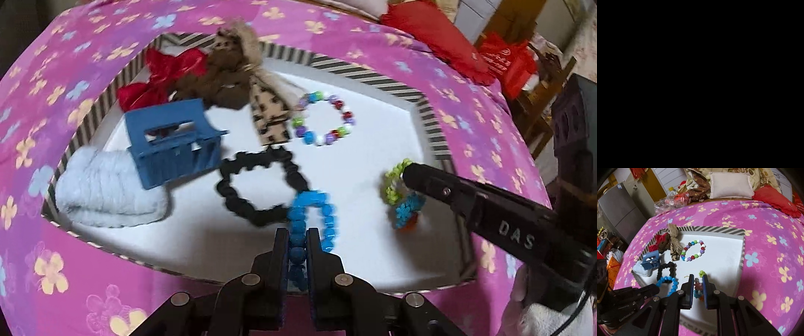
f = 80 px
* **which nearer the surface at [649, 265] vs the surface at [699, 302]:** the surface at [699, 302]
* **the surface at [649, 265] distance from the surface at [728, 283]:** 0.217 m
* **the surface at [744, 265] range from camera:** 0.148 m
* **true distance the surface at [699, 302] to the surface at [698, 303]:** 0.003 m
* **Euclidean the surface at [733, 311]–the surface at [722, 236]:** 0.186 m
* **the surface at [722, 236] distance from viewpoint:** 0.204 m
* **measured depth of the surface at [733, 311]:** 0.061 m
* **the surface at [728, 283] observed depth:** 0.139 m
